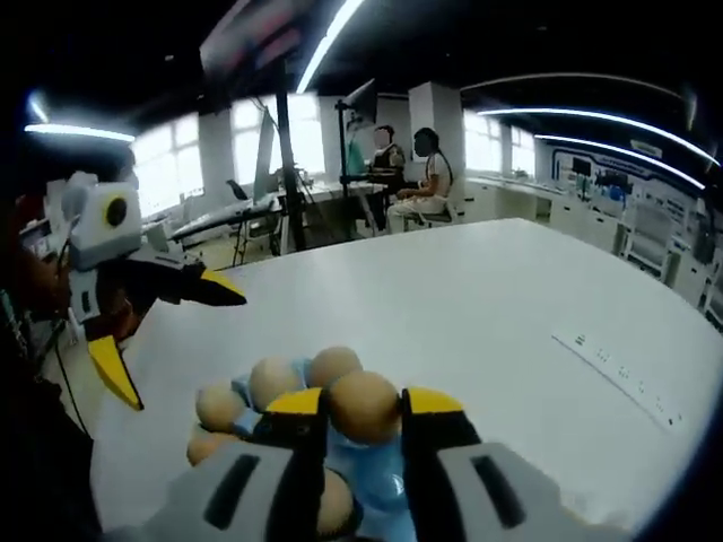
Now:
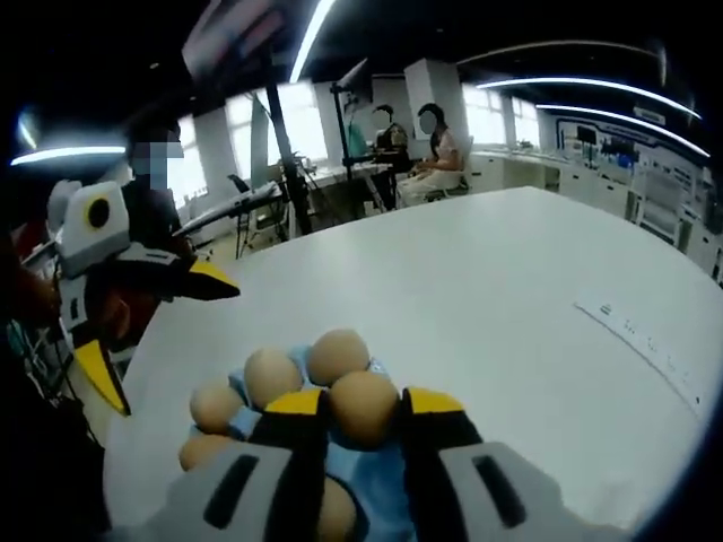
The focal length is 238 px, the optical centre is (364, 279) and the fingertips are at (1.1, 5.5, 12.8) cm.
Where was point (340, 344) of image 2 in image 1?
[337, 359]
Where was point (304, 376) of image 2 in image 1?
[304, 385]
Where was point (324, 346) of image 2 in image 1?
[323, 359]
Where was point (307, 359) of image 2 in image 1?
[307, 370]
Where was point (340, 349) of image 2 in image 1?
[337, 362]
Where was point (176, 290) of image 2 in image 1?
[185, 294]
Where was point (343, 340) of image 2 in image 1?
[340, 355]
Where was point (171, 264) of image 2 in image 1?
[182, 270]
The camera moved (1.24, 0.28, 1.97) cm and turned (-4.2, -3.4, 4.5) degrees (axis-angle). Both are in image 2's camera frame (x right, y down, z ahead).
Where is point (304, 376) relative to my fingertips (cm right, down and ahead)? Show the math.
Same point in image 1: (304, 385)
Lens distortion: small
Without the rotation = (304, 385) rotated by (4.2, 3.4, -4.5) degrees = (328, 367)
Shift in x = 328 - 304 = 24 px
Pixels from centre = 328 - 364 = -36 px
Depth = (focal length × move right - pixels from centre × move ahead) / shift = (238 × 1.24 - (-36) × 1.97) / 24 = (295.12 - (-70.92)) / 24 = 366.04 / 24 = 15.3 cm
Right of the camera ≈ -4.2 cm
Down from the camera ≈ 6.8 cm
Offset = (right, down, depth) - fingertips = (-4.2, 6.8, 15.3) - (1.1, 5.5, 12.8) = (-5.3, 1.3, 2.5) cm
Between the fingers? no
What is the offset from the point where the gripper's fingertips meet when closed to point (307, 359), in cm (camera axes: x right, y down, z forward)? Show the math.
Same point in image 1: (307, 370)
Lens distortion: small
Without the rotation = (307, 370) rotated by (4.2, 3.4, -4.5) degrees = (329, 353)
Shift in x = 329 - 307 = 22 px
Pixels from centre = 329 - 364 = -35 px
Depth = (focal length × move right - pixels from centre × move ahead) / shift = (238 × 1.24 - (-35) × 1.97) / 22 = (295.12 - (-68.95)) / 22 = 364.07 / 22 = 16.5 cm
Right of the camera ≈ -4.2 cm
Down from the camera ≈ 5.9 cm
Offset = (right, down, depth) - fingertips = (-4.2, 5.9, 16.5) - (1.1, 5.5, 12.8) = (-5.3, 0.4, 3.7) cm
Between the fingers? no
